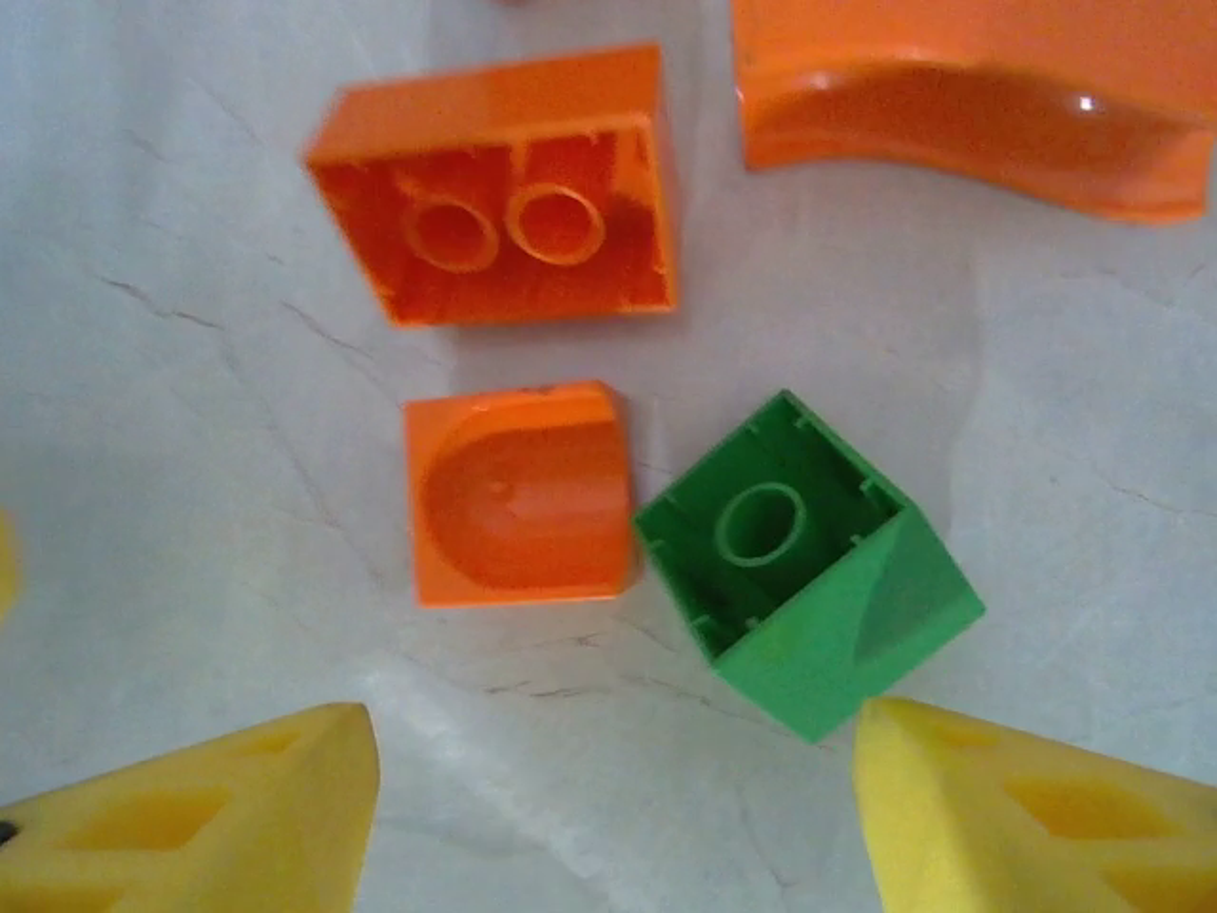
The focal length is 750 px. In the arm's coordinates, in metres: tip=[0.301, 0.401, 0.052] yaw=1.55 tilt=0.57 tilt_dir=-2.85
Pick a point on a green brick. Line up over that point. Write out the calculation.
Green brick: pixel (812, 581)
Going straight down, the gripper lands at: (648, 686)
Error right in the image ≈ 0.025 m
Error up in the image ≈ 0.021 m
Image right, in the arm's axes = (cos(yaw), sin(yaw)) = (cos(1.55), sin(1.55)) = (0.021, 1.000)
Image up, in the arm's axes = (-sin(yaw), cos(yaw)) = (-1.000, 0.021)
Move = error right × image right + error up × image up = 0.025 × (0.021, 1.000) + 0.021 × (-1.000, 0.021) = (-0.020, 0.025) m
New position = tip + move = (0.301, 0.401) + (-0.020, 0.025) = (0.281, 0.426) m
Distance to move = √((-0.020)² + 0.025²) = 0.032 m
Lined up to begin with (within 0.02 m)? 0.032 ≥ 0.02, so no
